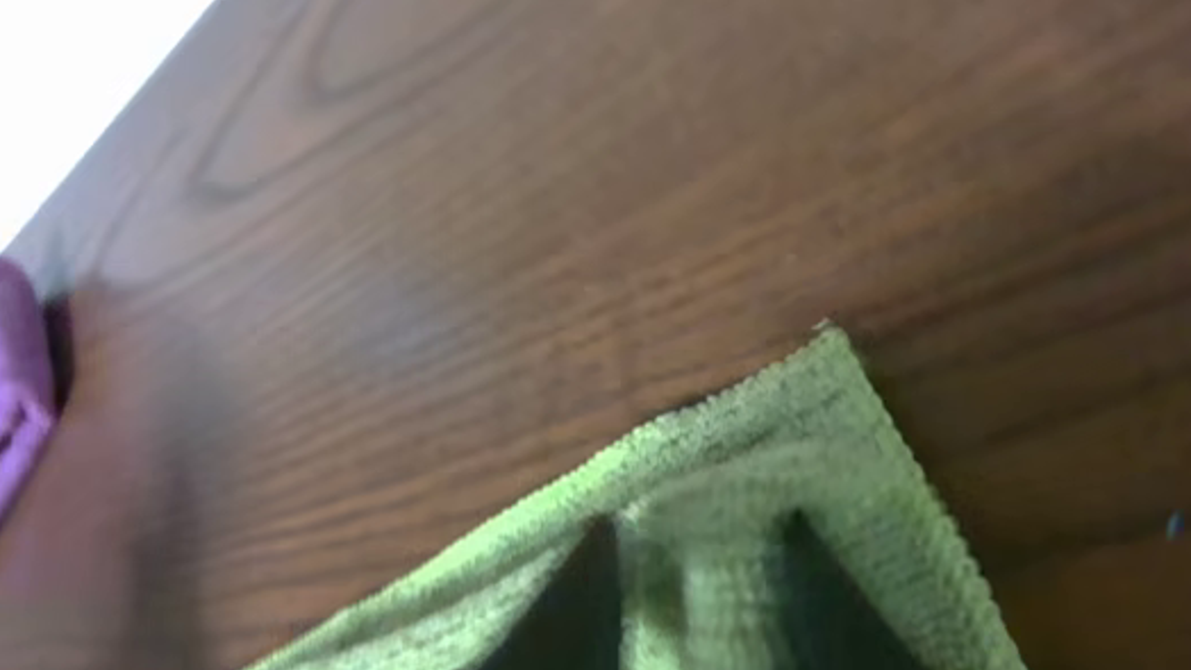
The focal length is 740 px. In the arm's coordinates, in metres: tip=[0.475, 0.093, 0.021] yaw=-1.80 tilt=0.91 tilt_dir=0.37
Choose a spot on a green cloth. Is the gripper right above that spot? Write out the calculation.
Green cloth: at (787, 446)
Where the gripper would land: (801, 556)
Offset right in the picture ≈ 0.000 m
Offset up in the picture ≈ 0.016 m
Picture right, in the arm's axes = (cos(yaw), sin(yaw)) = (cos(-1.80), sin(-1.80)) = (-0.227, -0.974)
Picture up, in the arm's axes = (-sin(yaw), cos(yaw)) = (0.974, -0.227)
Move = offset right · picture right + offset up · picture up = 0.000 · (-0.227, -0.974) + 0.016 · (0.974, -0.227) = (0.016, -0.004) m
New position = tip + move = (0.475, 0.093) + (0.016, -0.004) = (0.491, 0.089) m
Length of the move = √(0.016² + (-0.004)²) = 0.016 m
Lined up (within 0.02 m)? 0.016 < 0.02, so yes
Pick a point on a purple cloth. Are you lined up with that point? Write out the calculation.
Purple cloth: at (7, 364)
Where the gripper would land: (801, 556)
Offset right in the picture ≈ -0.402 m
Offset up in the picture ≈ 0.072 m
Picture right, in the arm's axes = (cos(yaw), sin(yaw)) = (cos(-1.80), sin(-1.80)) = (-0.227, -0.974)
Picture up, in the arm's axes = (-sin(yaw), cos(yaw)) = (0.974, -0.227)
Move = offset right · picture right + offset up · picture up = -0.402 · (-0.227, -0.974) + 0.072 · (0.974, -0.227) = (0.161, 0.375) m
New position = tip + move = (0.475, 0.093) + (0.161, 0.375) = (0.636, 0.468) m
Length of the move = √(0.161² + 0.375²) = 0.408 m
Lined up (within 0.02 m)? 0.408 ≥ 0.02, so no
